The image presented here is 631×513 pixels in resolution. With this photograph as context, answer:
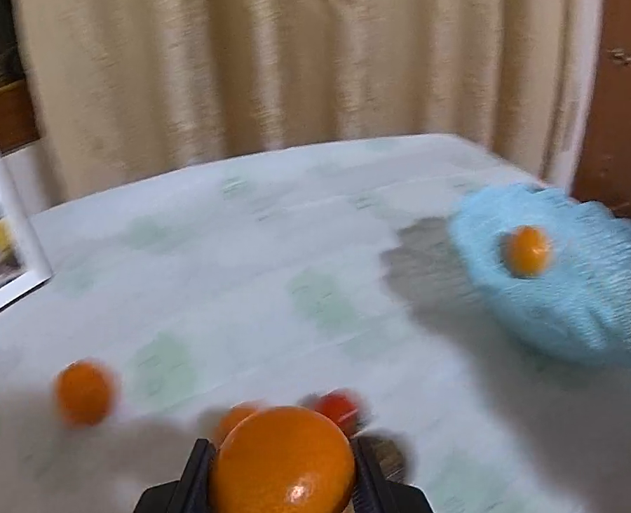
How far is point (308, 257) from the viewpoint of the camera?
0.359 metres

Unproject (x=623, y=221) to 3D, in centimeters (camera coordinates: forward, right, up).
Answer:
(33.0, 28.8, 4.8)

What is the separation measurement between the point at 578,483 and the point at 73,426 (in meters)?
0.301

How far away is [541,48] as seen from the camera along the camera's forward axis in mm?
831

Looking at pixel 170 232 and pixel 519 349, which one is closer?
pixel 519 349

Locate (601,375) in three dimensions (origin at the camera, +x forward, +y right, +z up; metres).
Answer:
(0.248, 0.204, -0.072)

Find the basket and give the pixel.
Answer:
(582, 305)

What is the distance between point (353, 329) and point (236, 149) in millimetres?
546

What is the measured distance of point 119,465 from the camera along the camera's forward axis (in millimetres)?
197

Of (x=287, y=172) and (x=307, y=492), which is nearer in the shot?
(x=307, y=492)

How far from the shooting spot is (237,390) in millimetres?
244

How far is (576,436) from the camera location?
8.27 inches

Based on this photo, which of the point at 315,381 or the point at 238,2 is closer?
the point at 315,381

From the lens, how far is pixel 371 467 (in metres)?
0.094

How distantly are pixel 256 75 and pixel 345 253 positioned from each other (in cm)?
39.6

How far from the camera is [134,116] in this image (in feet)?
1.993

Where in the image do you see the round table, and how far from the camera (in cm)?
(287, 270), 34.4 cm

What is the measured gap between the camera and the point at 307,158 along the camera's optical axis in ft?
1.705

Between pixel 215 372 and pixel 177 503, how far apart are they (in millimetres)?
184
